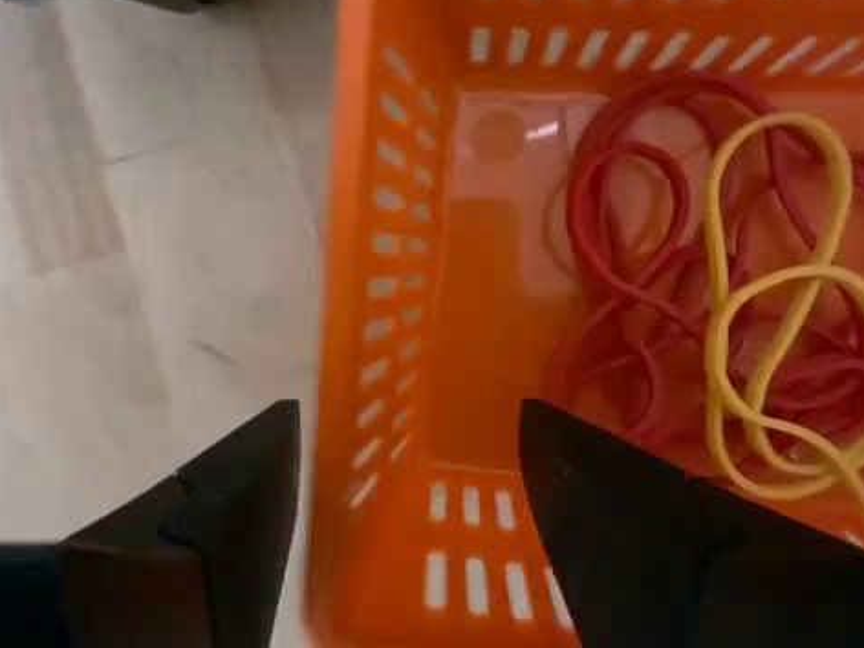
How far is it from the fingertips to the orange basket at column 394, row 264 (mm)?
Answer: About 31mm.
